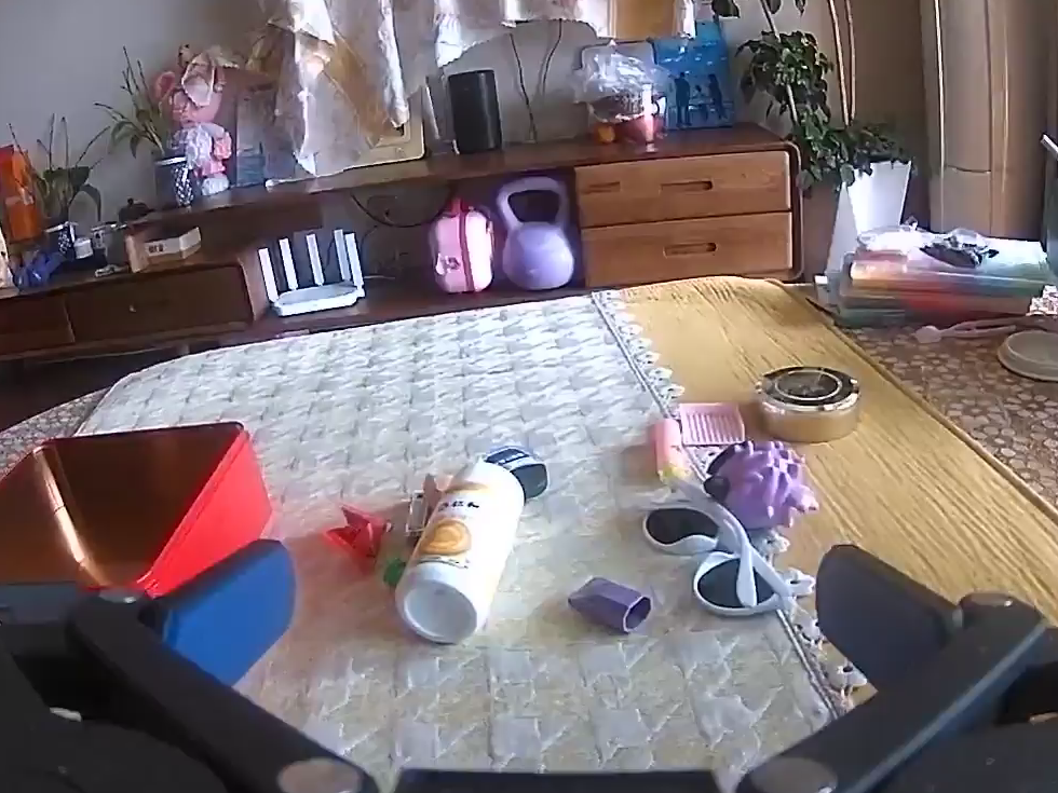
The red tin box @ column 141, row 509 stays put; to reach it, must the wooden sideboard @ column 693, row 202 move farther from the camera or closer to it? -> closer
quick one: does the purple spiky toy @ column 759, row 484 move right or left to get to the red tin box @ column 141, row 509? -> left
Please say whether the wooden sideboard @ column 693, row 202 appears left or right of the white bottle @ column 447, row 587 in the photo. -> right
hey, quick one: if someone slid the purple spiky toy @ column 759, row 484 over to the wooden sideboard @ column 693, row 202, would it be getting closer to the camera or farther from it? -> farther
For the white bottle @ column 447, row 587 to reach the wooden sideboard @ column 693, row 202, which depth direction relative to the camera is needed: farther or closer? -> farther
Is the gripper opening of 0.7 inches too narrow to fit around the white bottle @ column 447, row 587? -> yes
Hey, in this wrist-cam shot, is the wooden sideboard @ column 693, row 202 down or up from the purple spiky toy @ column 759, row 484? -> up
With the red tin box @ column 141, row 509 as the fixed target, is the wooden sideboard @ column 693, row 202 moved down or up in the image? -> down
